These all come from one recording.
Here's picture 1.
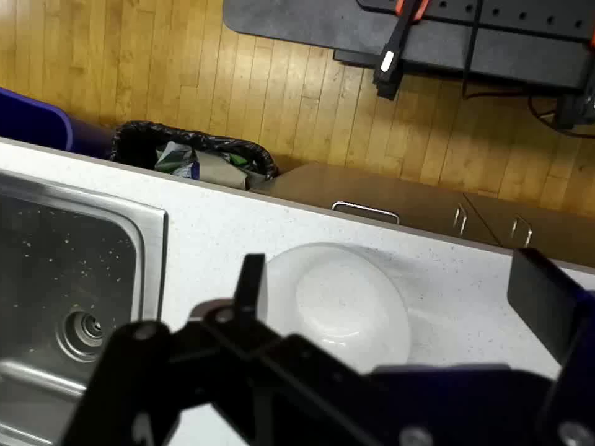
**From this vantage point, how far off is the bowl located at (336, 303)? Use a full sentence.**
Looking through the camera, the bowl located at (336, 303) is about 23.5 in away.

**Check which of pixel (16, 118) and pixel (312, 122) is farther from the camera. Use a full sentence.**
Between pixel (312, 122) and pixel (16, 118), the one that lies farther from the camera is pixel (312, 122).

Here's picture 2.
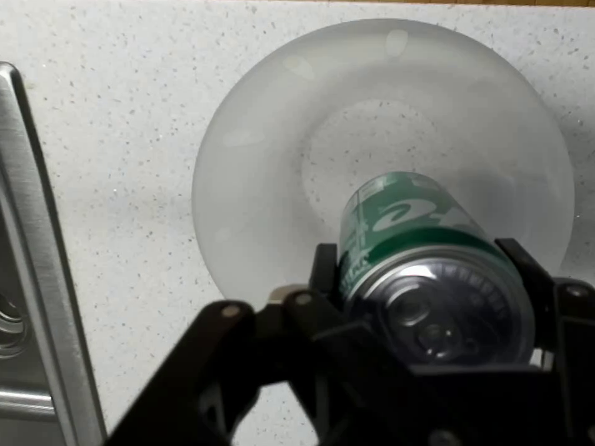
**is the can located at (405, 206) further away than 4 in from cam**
yes

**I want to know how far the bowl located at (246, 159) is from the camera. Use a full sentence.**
The camera is separated from the bowl located at (246, 159) by 10.8 in.

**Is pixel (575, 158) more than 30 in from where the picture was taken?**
no

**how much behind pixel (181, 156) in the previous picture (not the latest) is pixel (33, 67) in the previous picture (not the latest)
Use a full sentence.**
The depth offset of pixel (33, 67) in the previous picture (not the latest) relative to pixel (181, 156) in the previous picture (not the latest) is 25.1 in.

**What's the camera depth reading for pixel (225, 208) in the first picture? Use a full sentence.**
Pixel (225, 208) in the first picture appears at a camera distance of 24.0 in.

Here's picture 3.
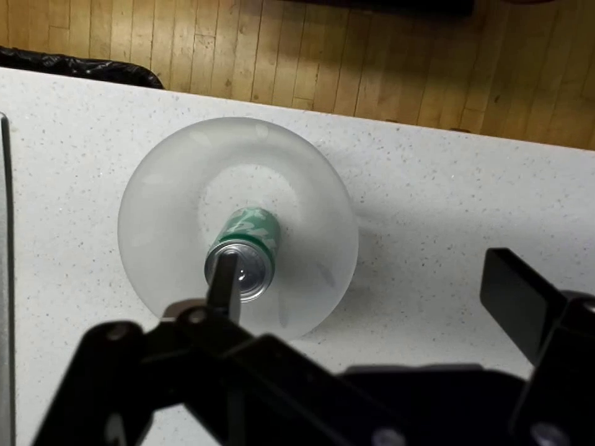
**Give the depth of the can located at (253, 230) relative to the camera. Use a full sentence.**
The camera sees the can located at (253, 230) at a depth of 15.2 in.

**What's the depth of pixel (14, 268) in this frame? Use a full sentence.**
The photo places pixel (14, 268) at a depth of 18.5 in.

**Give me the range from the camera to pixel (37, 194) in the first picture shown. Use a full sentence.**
Pixel (37, 194) in the first picture shown has a depth from the camera of 25.6 in.

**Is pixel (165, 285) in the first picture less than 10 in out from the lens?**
no

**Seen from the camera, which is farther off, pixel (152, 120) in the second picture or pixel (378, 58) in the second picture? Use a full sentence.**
Comparing pixel (378, 58) in the second picture and pixel (152, 120) in the second picture, the more distant object is pixel (152, 120) in the second picture.

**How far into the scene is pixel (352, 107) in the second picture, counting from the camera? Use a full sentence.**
In camera coordinates, pixel (352, 107) in the second picture has a depth of 11.8 in.

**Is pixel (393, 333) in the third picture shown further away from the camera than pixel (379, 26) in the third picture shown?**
no

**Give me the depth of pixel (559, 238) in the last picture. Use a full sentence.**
The photo places pixel (559, 238) in the last picture at a depth of 18.6 in.

